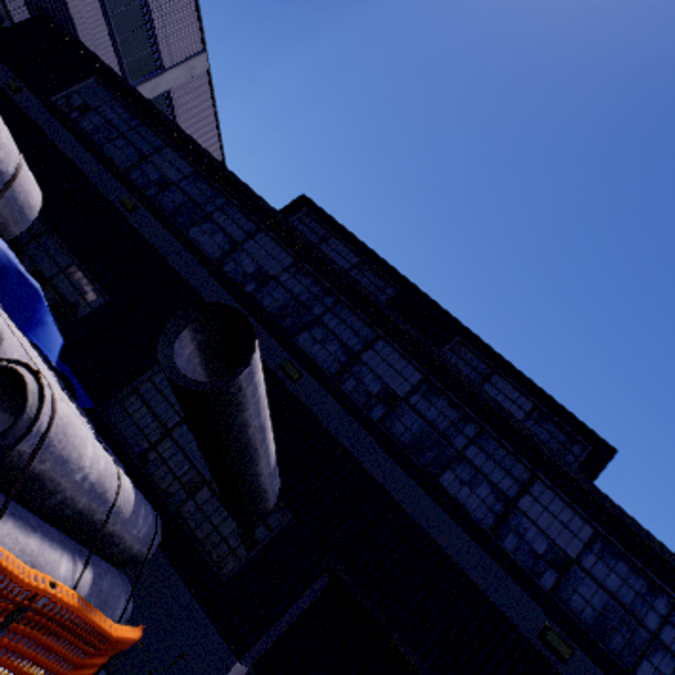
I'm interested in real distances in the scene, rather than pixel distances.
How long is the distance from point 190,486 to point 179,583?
1.57m

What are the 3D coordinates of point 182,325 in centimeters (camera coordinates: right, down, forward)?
(-174, -17, 675)

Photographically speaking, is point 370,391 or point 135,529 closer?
point 135,529

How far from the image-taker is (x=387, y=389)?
486 inches

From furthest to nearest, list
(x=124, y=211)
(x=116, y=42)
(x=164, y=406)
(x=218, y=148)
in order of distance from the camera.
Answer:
1. (x=218, y=148)
2. (x=116, y=42)
3. (x=124, y=211)
4. (x=164, y=406)

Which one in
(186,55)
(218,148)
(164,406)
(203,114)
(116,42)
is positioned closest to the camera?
(164,406)

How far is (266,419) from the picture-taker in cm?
820

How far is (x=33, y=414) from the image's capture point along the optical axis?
574cm

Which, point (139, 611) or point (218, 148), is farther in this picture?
point (218, 148)

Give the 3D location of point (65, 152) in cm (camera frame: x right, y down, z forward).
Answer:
(-711, -484, 1496)

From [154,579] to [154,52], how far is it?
22.7m

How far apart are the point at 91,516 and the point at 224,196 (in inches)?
351

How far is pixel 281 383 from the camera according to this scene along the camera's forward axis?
1216cm

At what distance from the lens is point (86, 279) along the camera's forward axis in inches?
524

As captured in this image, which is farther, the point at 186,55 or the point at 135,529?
the point at 186,55

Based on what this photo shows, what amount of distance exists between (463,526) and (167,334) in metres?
6.71

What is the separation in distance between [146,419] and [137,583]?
2.82 m

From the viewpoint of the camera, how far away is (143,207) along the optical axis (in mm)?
14161

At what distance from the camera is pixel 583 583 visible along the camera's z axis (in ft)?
35.7

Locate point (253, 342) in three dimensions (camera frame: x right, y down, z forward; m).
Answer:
(-0.93, 0.02, 6.62)

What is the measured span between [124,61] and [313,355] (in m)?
19.0

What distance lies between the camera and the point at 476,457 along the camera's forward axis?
11.8 meters

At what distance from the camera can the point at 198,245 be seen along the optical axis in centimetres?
1375
